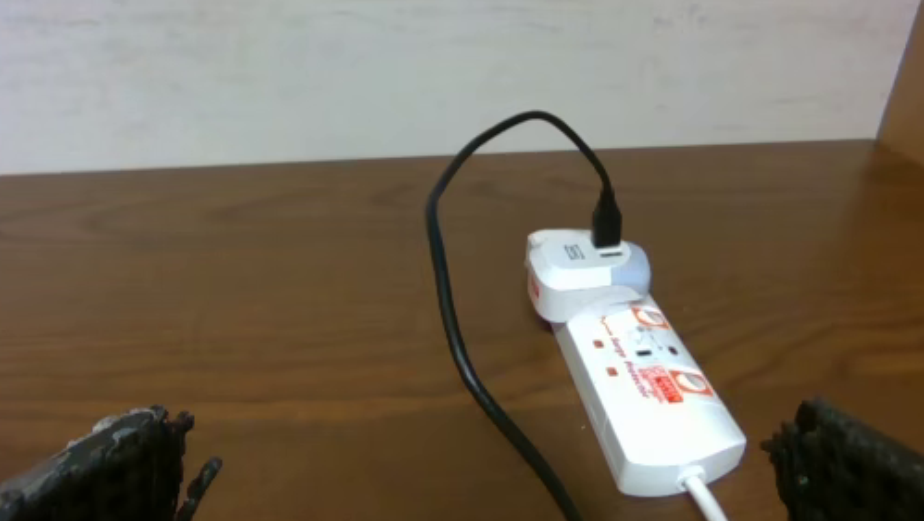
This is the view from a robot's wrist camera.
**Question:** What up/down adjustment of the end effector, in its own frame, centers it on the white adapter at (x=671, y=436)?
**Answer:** Go 12.1 centimeters down.

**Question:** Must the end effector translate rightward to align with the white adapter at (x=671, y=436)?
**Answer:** yes

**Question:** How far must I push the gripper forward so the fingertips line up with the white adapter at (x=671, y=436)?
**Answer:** 14.1 centimeters or so.

